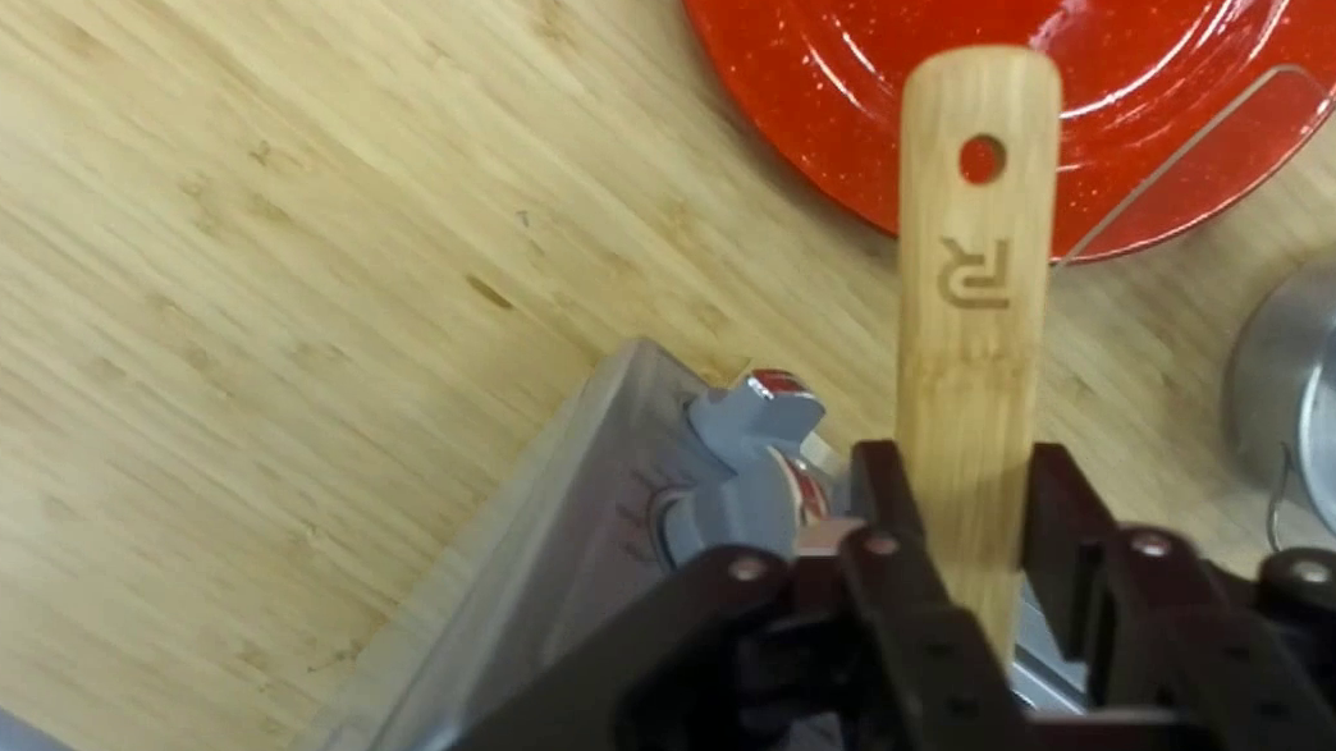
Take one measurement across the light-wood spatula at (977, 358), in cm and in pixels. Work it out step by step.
Physical size ≈ 2.3 cm
Endpoints: (897, 353), (1038, 362)
Size in the image = √((1038 - 897)² + (362 - 353)²) = 141 px
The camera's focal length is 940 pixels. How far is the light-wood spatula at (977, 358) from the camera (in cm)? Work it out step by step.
Depth = focal length · physical size / size in the image = 940 · 2.3 / 141 = 15.3 cm
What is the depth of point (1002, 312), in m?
0.150
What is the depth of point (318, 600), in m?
0.362
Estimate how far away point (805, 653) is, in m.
0.119
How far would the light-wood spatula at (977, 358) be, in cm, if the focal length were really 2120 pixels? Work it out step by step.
Depth = focal length · physical size / size in the image = 2120 · 2.3 / 141 = 34.6 cm
